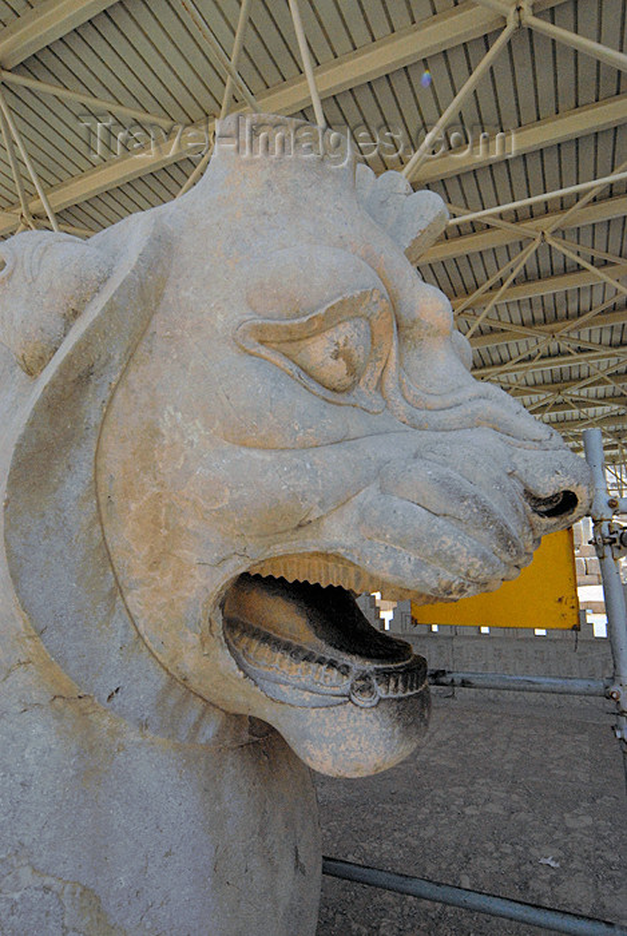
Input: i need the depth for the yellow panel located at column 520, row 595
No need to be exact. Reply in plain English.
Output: Around 3.9 meters.
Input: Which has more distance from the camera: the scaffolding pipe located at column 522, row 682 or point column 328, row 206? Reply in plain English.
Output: The scaffolding pipe located at column 522, row 682 is further away.
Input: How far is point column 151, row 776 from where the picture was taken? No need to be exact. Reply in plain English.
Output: I'd say 1.6 meters.
